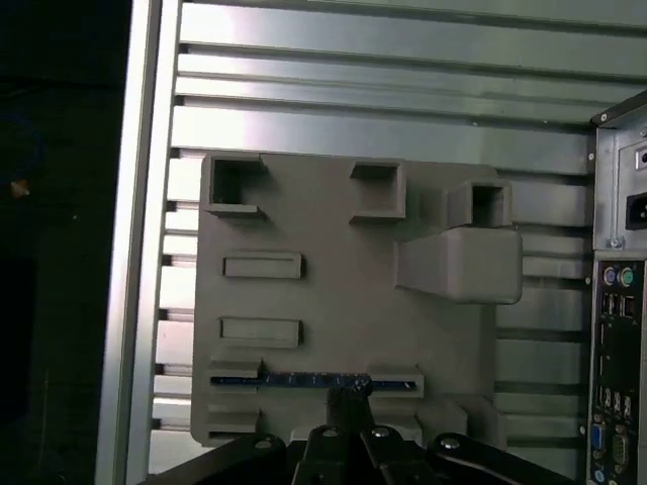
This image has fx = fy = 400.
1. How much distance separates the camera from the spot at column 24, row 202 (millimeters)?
1098
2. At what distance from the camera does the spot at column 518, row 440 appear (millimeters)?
295
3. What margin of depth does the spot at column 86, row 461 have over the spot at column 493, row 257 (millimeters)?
914
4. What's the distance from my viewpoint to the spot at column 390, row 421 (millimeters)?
275
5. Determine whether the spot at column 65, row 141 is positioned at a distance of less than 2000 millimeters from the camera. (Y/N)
Y
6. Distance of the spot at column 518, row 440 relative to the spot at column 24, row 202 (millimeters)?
1287
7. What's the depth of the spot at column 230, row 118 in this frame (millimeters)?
297
